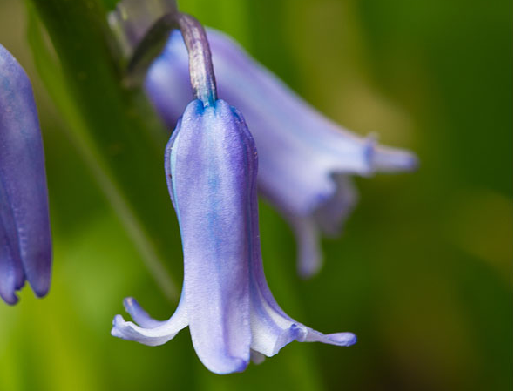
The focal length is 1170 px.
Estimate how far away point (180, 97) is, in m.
0.07
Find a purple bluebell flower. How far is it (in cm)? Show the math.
Position in the image: (218, 237)
Endpoints: (189, 17), (233, 370)
Size in the image = sqrt((233 - 189)**2 + (370 - 17)**2) = 356 px
True size ~ 2.0 cm
Depth = focal length * true size / size in the image = 1170 * 2.0 / 356 = 6.6 cm
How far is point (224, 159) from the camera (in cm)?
6.4
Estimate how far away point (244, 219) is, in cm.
6.5
